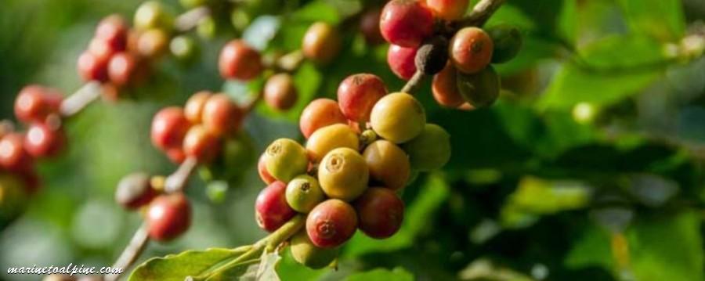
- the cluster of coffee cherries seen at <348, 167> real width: 5 cm
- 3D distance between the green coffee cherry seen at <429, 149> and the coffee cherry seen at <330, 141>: 3 cm
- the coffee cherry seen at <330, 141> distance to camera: 46 cm
